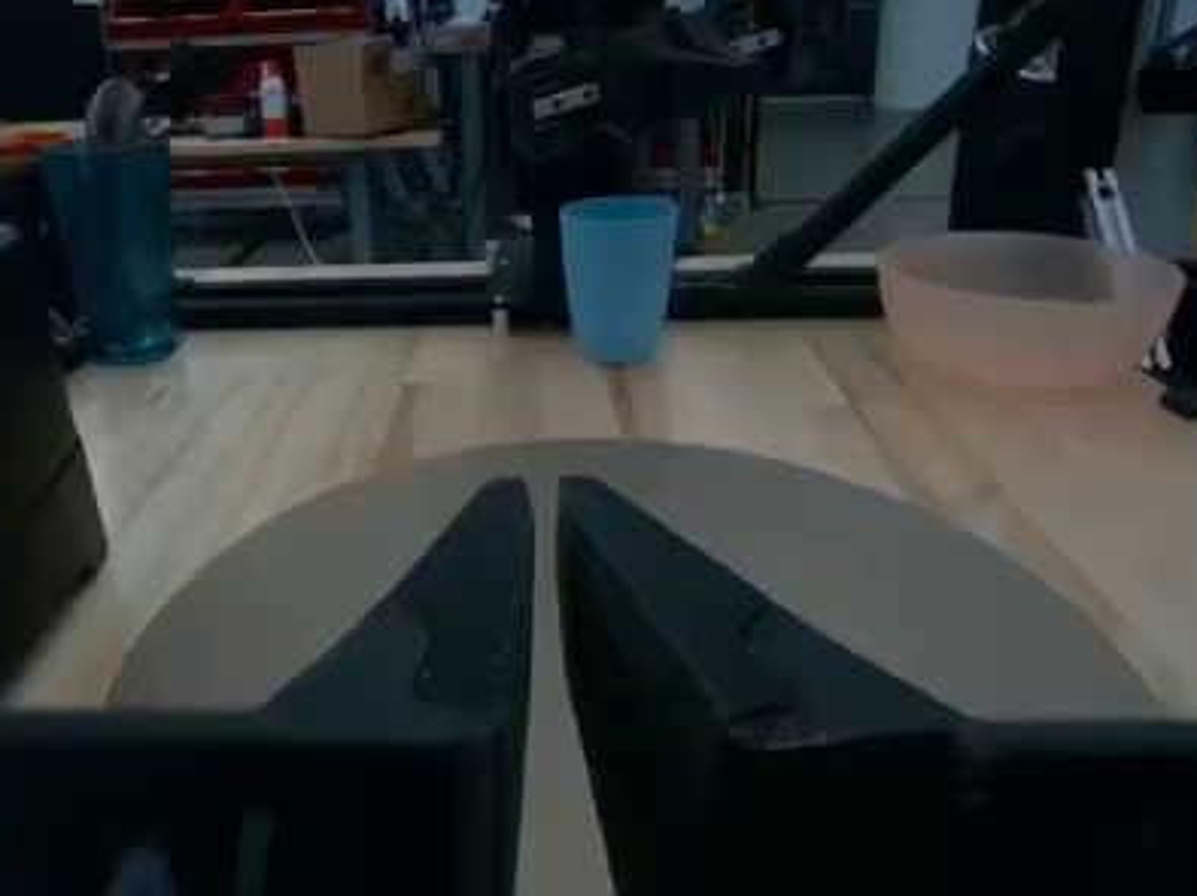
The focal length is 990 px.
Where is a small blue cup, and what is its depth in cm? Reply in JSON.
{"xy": [618, 277], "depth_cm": 65.0}
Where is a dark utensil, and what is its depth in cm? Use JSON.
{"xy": [110, 113], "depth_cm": 72.5}
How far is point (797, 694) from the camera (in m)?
0.06
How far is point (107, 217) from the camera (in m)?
0.69
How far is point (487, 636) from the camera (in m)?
0.07
